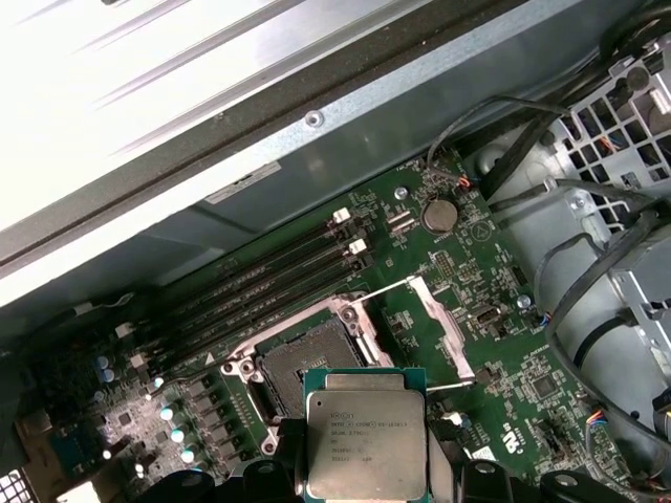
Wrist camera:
Input: Find the real distance, not the image one, between the case wall @ <263, 157> and the cpu cover @ <446, 330>.
Output: about 0.182 m
Input: Can you tell how far the case wall @ <263, 157> is from the camera?
Output: about 0.113 m
Input: Work out how far the point at <142, 108> is from the point at <257, 388>.
Output: about 0.209 m
Input: Is it the point at <622, 367> or the point at <353, 149> that's closer to the camera?
Output: the point at <353, 149>
